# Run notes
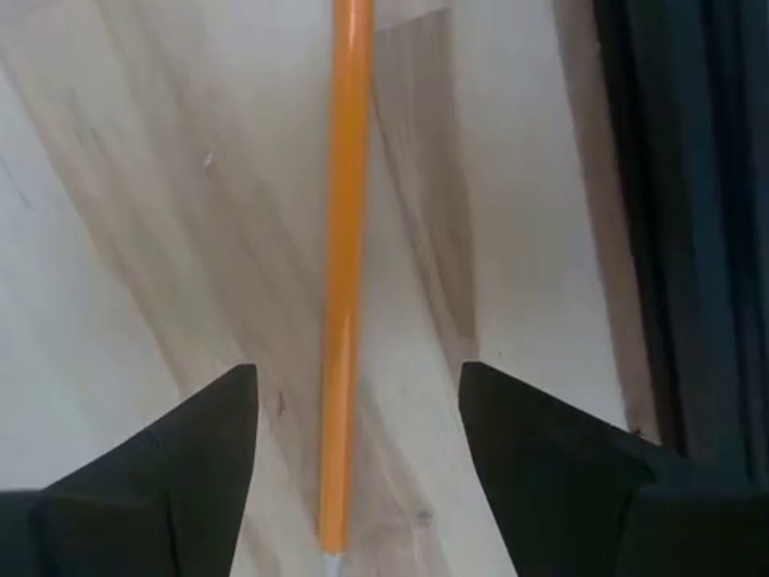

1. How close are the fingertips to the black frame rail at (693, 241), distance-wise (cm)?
7.4 centimetres
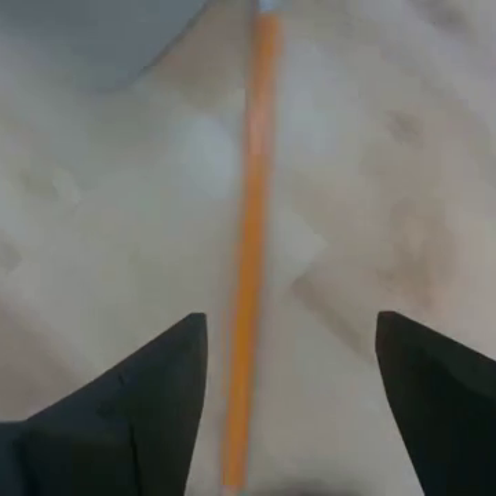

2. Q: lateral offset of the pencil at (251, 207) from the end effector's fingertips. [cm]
Left 1.0 centimetres
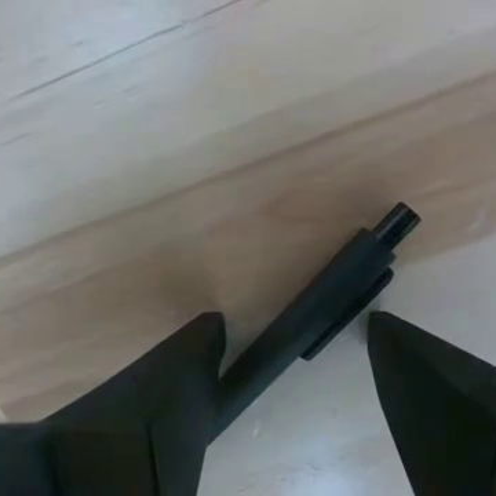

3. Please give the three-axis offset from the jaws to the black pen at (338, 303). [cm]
Right 0.9 centimetres, up 1.0 centimetres, back 0.7 centimetres
